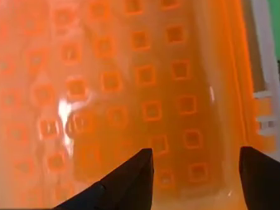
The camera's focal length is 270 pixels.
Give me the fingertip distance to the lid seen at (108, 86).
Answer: Approx. 2.4 inches.
